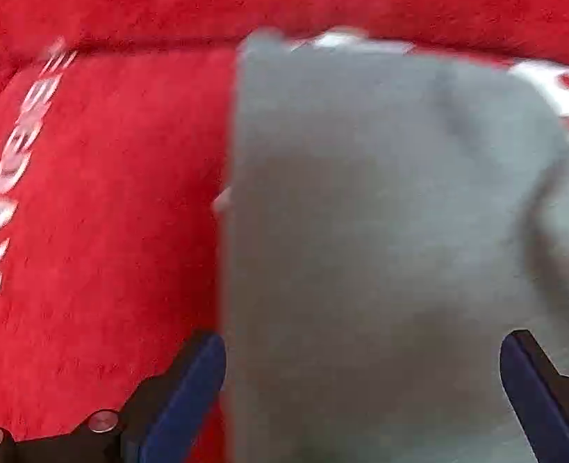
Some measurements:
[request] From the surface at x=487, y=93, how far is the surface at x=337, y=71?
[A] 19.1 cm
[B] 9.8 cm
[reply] [B]
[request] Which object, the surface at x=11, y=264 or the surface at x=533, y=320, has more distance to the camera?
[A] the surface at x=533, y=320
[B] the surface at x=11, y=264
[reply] [B]
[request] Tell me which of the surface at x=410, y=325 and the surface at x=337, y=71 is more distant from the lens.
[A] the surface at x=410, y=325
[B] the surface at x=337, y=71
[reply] [B]
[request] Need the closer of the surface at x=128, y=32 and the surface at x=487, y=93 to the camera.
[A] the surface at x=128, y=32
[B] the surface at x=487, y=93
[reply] [B]
